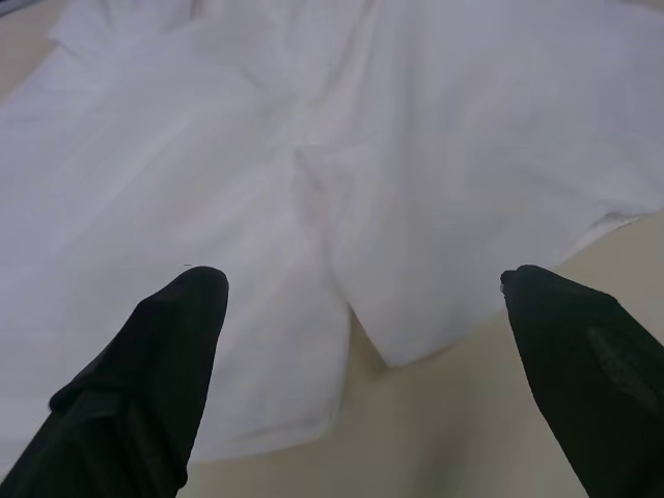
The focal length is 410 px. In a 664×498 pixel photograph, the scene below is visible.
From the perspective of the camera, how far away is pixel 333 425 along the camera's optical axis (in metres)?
0.142

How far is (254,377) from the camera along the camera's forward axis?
0.152 metres

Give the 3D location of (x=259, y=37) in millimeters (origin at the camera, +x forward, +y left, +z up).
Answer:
(273, 48, 144)

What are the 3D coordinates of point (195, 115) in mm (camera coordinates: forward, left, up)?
(235, 78, 79)

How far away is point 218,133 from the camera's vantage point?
22.5 cm

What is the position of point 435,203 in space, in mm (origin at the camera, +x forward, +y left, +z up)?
(186, -47, 22)

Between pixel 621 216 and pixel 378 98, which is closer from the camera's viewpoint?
pixel 621 216

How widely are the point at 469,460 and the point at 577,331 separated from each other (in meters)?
0.079

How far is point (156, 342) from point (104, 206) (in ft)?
0.547

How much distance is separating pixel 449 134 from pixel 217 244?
12.7cm

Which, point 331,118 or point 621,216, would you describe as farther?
point 331,118

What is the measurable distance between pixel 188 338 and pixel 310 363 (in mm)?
85

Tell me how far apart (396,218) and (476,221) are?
1.37 inches

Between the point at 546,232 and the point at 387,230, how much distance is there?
0.223ft

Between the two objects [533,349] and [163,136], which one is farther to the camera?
[163,136]

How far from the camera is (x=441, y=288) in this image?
16.4cm

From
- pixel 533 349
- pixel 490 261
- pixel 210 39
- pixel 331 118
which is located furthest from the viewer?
pixel 210 39

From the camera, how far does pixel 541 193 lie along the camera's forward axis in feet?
0.603

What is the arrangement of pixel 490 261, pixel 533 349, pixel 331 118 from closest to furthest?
pixel 533 349 < pixel 490 261 < pixel 331 118

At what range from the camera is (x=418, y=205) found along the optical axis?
0.186 metres

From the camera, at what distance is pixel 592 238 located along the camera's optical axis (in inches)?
6.77

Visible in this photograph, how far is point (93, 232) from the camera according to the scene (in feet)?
0.640

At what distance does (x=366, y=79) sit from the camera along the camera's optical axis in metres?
0.235
